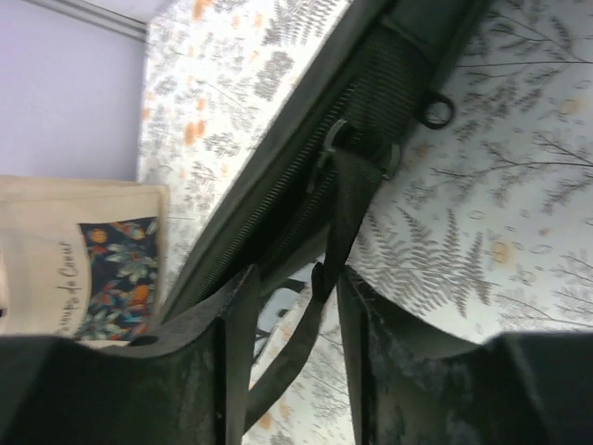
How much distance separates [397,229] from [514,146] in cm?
10.3

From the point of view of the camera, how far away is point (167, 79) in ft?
2.190

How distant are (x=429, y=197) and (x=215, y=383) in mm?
241

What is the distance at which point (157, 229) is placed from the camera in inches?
25.27

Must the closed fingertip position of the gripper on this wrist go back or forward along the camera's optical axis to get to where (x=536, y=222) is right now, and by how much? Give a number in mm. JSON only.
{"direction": "forward", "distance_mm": 75}

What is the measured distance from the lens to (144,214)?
62.7cm

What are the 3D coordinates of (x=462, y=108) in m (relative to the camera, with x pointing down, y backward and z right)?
(-0.086, -0.260, 0.118)

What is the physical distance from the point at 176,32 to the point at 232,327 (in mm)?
696

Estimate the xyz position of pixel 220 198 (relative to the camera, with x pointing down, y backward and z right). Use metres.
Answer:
(-0.039, -0.512, -0.112)

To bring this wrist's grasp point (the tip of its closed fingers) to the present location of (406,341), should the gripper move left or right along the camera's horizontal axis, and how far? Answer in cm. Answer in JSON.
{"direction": "right", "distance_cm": 2.3}

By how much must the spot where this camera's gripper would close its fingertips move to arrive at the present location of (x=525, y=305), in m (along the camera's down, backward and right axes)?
(0.031, -0.078, 0.145)

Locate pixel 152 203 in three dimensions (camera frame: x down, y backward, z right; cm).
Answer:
(-4.1, -64.2, -26.2)

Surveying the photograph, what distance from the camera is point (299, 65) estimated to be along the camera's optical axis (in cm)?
39.3

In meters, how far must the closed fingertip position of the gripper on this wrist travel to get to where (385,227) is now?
0.175

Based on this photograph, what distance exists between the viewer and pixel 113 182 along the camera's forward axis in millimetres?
685

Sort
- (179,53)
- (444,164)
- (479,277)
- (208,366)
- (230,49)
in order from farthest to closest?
1. (179,53)
2. (230,49)
3. (444,164)
4. (479,277)
5. (208,366)

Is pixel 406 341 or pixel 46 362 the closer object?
pixel 46 362

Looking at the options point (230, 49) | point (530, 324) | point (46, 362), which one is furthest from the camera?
point (230, 49)

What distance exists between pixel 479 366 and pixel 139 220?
2.145ft

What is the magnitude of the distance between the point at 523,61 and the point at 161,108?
0.619m

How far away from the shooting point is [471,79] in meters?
0.256

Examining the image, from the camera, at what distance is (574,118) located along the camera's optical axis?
0.212 m

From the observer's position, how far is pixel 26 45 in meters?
0.666

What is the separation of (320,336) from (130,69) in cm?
73.4

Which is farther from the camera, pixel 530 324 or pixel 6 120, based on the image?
pixel 6 120

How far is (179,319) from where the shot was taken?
90mm
